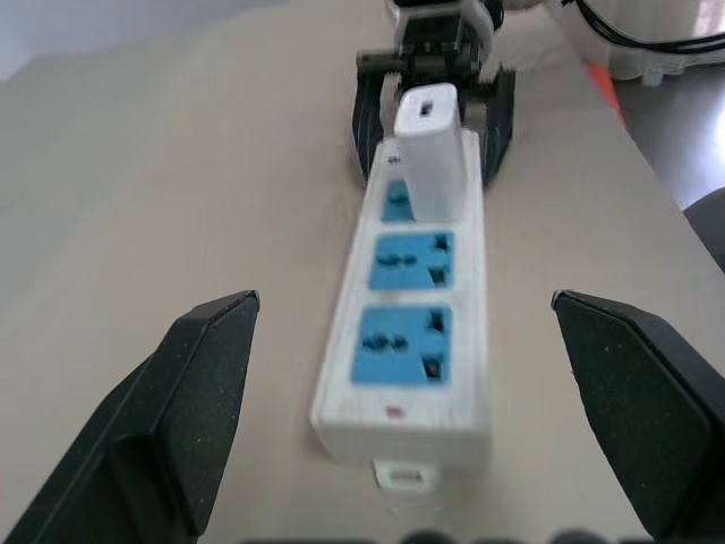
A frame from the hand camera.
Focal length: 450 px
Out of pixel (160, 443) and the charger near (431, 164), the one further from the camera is the charger near (431, 164).
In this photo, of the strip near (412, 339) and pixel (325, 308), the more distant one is pixel (325, 308).
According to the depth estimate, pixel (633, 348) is 7.4cm from the camera.
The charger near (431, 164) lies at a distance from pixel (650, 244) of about 11.5cm.
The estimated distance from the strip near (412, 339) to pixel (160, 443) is 10.7cm.
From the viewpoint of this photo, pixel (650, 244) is 20.6cm away.
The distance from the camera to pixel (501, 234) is 23.1cm.
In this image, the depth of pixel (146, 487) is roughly 6.1cm.
